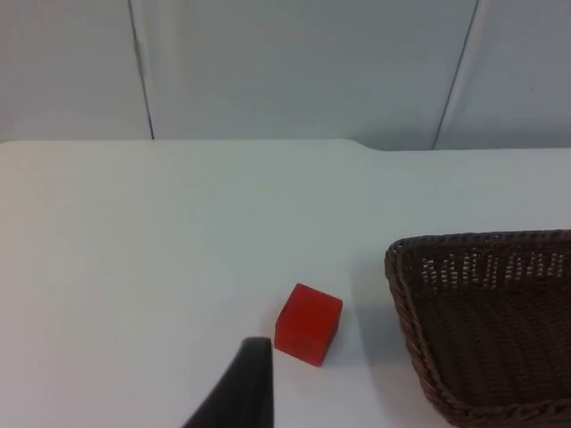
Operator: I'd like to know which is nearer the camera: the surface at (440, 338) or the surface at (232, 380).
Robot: the surface at (232, 380)
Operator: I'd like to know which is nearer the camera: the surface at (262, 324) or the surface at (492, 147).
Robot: the surface at (262, 324)
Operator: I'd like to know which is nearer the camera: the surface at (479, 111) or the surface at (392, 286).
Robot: the surface at (392, 286)
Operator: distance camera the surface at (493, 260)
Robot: 56.2 centimeters
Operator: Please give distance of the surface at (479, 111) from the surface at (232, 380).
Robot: 72.8 centimeters
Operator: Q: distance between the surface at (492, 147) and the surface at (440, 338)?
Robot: 39.3 centimeters
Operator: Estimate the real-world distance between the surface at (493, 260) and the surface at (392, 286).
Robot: 12.9 centimeters
